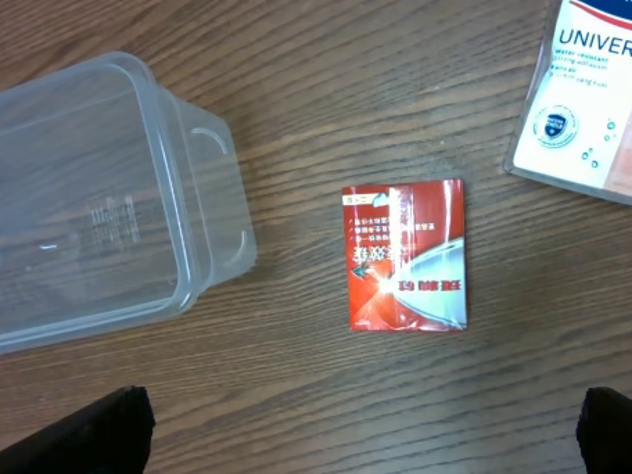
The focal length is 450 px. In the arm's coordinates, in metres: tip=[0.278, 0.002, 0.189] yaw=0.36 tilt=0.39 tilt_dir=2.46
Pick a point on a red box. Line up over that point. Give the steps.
Red box: pixel (405, 216)
Going straight down, the gripper lands at: (420, 282)
Gap right in the picture ≈ -0.008 m
Gap up in the picture ≈ 0.037 m
Picture right, in the arm's axes = (cos(yaw), sin(yaw)) = (cos(0.36), sin(0.36)) = (0.936, 0.352)
Picture up, in the arm's axes = (-sin(yaw), cos(yaw)) = (-0.352, 0.936)
Move = gap right × picture right + gap up × picture up = -0.008 × (0.936, 0.352) + 0.037 × (-0.352, 0.936) = (-0.021, 0.032) m
New position = tip + move = (0.278, 0.002) + (-0.021, 0.032) = (0.257, 0.034) m
Length of the move = √((-0.021)² + 0.032²) = 0.038 m
Lined up already (within 0.02 m)? 0.038 ≥ 0.02, so no
